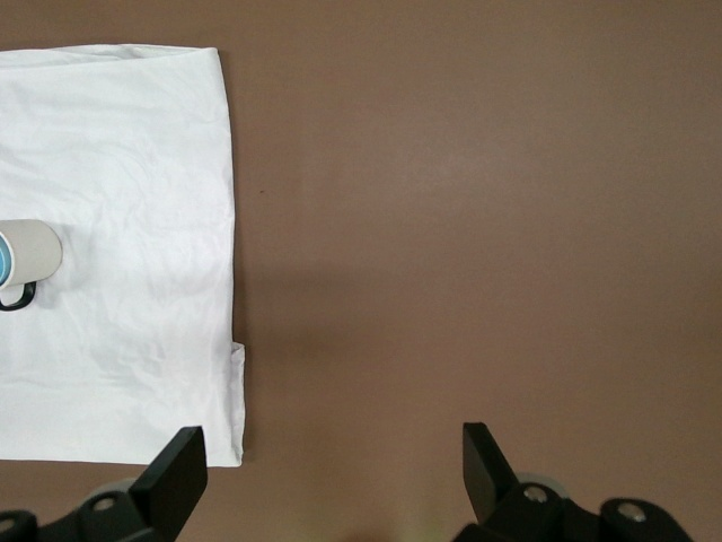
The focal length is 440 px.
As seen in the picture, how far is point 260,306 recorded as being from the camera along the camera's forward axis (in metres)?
0.639

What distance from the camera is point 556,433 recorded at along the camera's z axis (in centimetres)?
64.9

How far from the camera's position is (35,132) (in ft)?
1.972

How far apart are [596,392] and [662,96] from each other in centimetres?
42.1

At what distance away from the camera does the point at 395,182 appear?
0.608 meters

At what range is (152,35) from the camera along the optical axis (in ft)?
1.940

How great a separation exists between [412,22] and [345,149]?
7.44 inches

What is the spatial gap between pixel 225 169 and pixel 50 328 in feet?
1.139

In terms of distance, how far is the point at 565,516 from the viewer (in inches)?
3.89

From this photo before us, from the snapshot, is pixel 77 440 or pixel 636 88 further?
pixel 77 440

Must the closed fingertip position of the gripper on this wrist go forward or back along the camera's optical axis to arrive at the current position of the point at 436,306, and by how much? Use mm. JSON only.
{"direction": "forward", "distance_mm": 466}

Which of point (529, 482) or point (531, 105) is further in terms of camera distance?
point (531, 105)

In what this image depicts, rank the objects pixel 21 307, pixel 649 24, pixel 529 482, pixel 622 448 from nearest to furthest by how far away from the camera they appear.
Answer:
pixel 529 482
pixel 649 24
pixel 21 307
pixel 622 448

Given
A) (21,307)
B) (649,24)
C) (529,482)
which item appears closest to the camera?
(529,482)

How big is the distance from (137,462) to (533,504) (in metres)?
0.716

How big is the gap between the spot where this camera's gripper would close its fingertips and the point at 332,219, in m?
0.475

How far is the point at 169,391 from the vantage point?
0.638 meters

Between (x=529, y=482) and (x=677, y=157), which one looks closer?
(x=529, y=482)

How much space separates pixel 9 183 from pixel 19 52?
0.178m

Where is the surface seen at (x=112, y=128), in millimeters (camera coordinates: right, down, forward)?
(-349, -201, 600)

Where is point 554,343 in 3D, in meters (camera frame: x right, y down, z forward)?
(0.277, 0.103, 0.631)

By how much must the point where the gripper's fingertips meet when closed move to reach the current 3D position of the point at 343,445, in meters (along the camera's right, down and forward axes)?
(-0.020, 0.204, 0.502)

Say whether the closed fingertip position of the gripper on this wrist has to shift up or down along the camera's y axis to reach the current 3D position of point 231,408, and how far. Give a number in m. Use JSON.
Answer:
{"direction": "down", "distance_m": 0.139}

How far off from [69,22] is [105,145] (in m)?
0.170

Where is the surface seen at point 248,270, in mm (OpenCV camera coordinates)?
(-167, -3, 632)

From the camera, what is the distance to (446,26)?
1.896 feet

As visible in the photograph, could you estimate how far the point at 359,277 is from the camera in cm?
62.8
